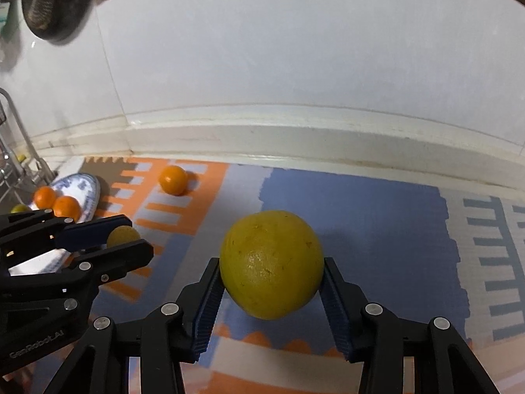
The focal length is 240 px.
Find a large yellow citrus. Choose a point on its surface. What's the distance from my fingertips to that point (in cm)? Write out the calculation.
Where the fingertips would meet: pixel (273, 264), depth ≈ 12.9 cm
Large yellow citrus: pixel (272, 264), depth ≈ 8.6 cm
Ahead = object depth − fingertip depth = 8.6 − 12.9 = -4.3 cm
Right of the fingertips ≈ -0.1 cm
Down from the fingertips ≈ -1.2 cm
Total distance = √(ahead² + right² + down²) = √((-4.3)² + (-0.1)² + (-1.2)²) = 4.5 cm
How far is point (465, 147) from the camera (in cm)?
20.8
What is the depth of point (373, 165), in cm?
25.5
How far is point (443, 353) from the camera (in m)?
0.046
